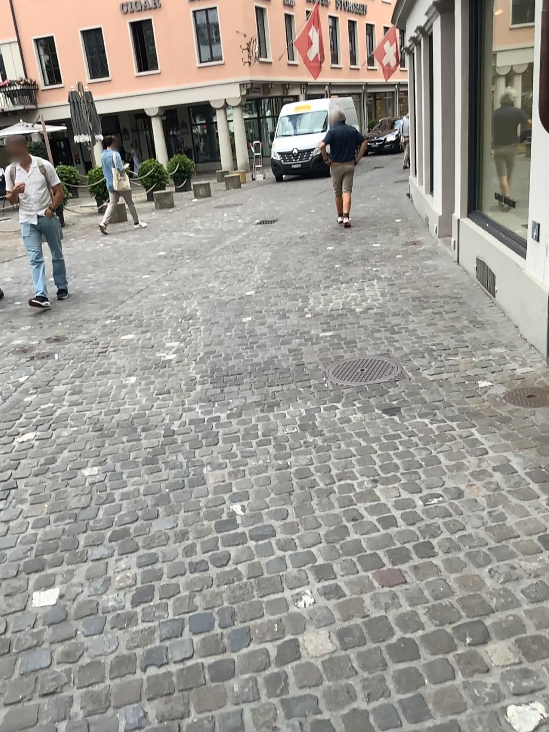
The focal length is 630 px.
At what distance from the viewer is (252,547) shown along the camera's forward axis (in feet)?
8.56

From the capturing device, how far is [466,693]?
1.82 meters

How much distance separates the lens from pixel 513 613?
209 centimetres

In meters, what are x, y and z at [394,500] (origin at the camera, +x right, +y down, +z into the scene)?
(0.53, 0.59, 2.81)

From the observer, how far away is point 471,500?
8.98ft

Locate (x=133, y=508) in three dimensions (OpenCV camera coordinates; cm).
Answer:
(-67, 68, 301)

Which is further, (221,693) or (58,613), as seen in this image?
(58,613)

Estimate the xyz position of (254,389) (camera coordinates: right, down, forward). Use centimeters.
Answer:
(-13, 16, 427)

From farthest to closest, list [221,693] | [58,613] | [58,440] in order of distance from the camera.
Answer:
1. [58,440]
2. [58,613]
3. [221,693]

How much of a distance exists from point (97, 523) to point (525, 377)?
2.62m

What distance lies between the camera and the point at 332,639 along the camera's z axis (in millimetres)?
2063

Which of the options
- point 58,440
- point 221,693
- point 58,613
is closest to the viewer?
point 221,693

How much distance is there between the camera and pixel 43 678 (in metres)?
2.07

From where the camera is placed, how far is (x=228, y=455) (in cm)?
344

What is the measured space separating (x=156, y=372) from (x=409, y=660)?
327 cm

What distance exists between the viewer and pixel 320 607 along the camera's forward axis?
7.29 ft

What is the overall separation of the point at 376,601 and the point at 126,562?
1.04 metres

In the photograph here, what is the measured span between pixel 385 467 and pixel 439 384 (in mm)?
1058

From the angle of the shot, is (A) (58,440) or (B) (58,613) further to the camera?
(A) (58,440)

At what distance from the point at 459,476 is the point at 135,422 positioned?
2.03 meters

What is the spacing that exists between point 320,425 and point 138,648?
5.80ft

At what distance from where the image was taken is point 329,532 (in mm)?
2644
